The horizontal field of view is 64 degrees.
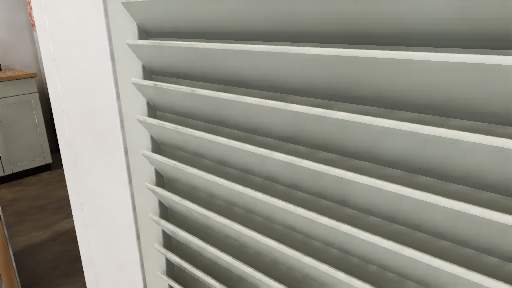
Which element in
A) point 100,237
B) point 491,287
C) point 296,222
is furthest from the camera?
point 100,237

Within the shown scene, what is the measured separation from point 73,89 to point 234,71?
34.2 cm

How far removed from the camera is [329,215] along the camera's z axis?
0.342m

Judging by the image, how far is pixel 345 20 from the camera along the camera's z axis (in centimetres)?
27.4

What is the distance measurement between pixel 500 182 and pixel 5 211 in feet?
11.576

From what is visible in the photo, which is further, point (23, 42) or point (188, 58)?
point (23, 42)

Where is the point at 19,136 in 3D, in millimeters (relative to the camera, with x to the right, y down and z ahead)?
(-2043, -65, 3565)

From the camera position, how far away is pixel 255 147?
34.7 cm

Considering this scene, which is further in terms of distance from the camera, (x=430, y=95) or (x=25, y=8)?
(x=25, y=8)

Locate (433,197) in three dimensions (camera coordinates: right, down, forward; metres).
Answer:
(0.106, 0.032, 0.248)

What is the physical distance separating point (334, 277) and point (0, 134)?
3.829 metres

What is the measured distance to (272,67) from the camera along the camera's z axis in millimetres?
321

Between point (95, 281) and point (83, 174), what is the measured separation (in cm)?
22.0

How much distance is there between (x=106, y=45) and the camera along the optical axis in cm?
49.7

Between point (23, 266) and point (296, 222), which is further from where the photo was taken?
point (23, 266)

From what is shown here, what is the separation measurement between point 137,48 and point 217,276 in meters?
0.274

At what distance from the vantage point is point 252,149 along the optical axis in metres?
0.348

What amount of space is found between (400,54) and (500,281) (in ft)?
0.466

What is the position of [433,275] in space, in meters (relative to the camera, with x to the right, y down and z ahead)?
(0.116, 0.086, 0.270)

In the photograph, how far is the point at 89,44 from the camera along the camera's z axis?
1.731 feet

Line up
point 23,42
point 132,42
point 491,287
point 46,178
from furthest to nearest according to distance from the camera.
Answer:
point 23,42 > point 46,178 > point 132,42 > point 491,287

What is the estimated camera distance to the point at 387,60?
0.807ft

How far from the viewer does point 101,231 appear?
662 mm
